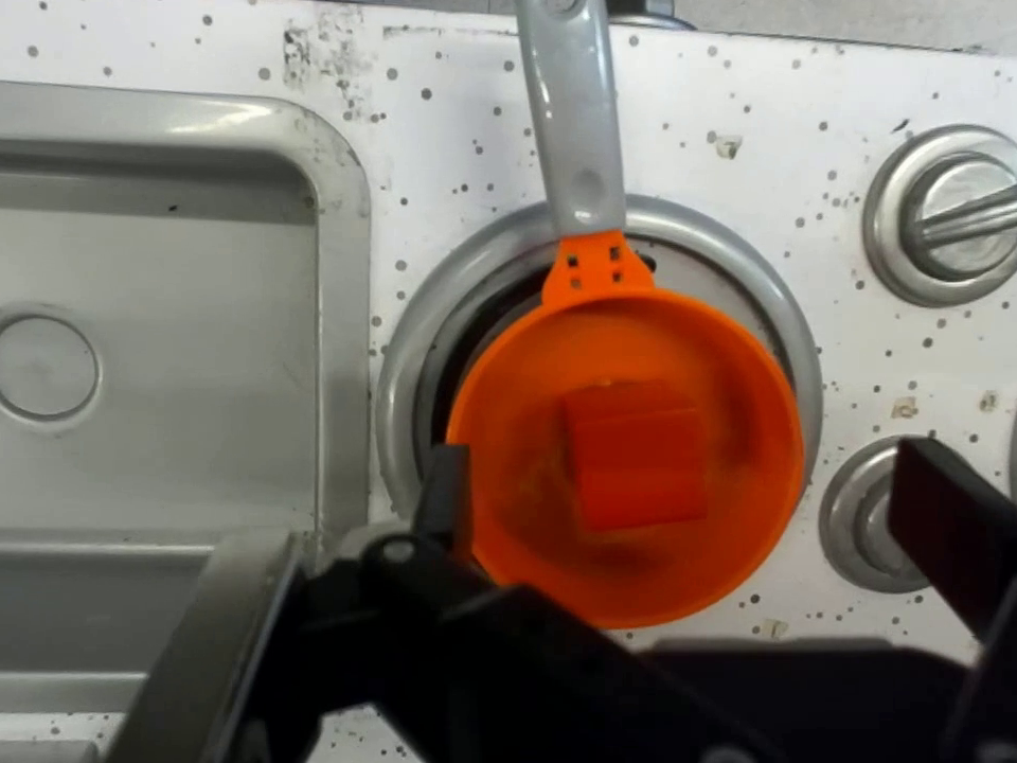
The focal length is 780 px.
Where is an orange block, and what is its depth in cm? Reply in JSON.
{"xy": [637, 458], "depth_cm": 19.0}
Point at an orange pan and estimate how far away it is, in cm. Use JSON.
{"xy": [660, 582], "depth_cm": 20.6}
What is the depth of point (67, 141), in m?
0.21
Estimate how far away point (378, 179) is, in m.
0.22
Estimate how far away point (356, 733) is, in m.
0.27
